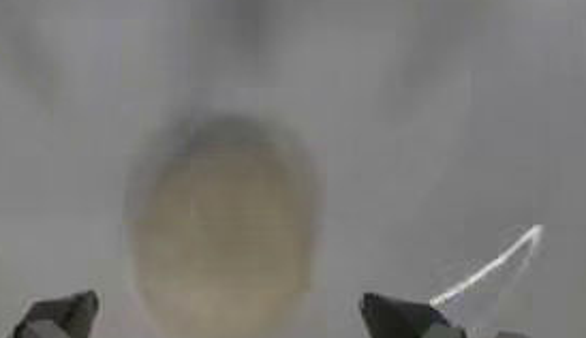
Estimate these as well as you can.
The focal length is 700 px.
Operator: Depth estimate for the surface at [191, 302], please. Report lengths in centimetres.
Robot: 32.4 centimetres
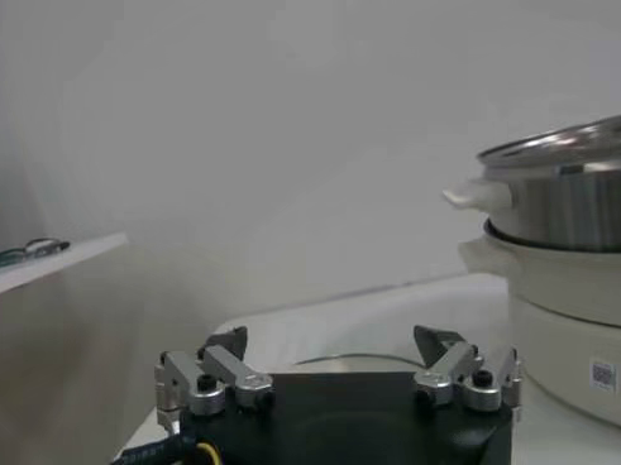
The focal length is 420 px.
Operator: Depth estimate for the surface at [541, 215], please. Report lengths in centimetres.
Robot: 31.5 centimetres
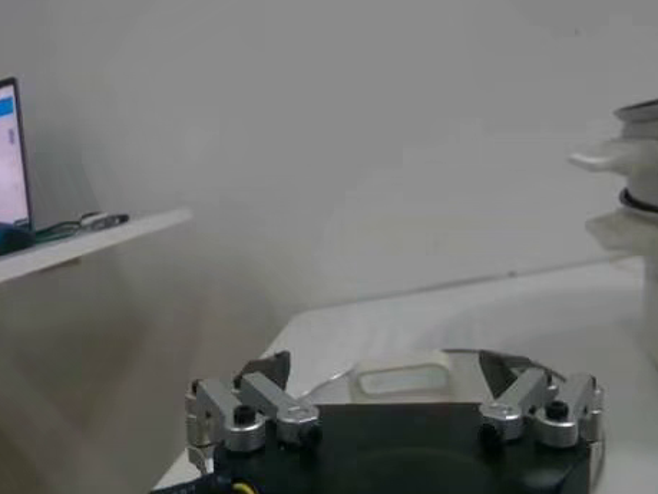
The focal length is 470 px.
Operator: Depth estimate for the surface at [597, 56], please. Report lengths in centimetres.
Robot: 60.7 centimetres
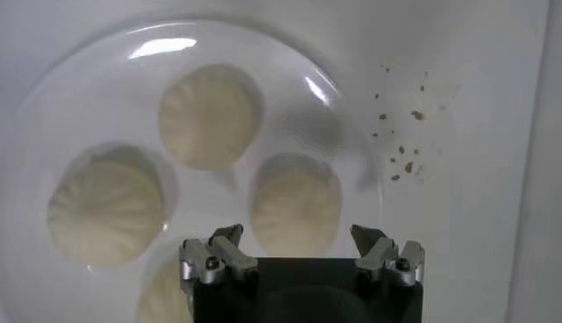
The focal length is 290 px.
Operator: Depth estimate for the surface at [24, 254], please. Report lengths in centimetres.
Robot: 22.6 centimetres
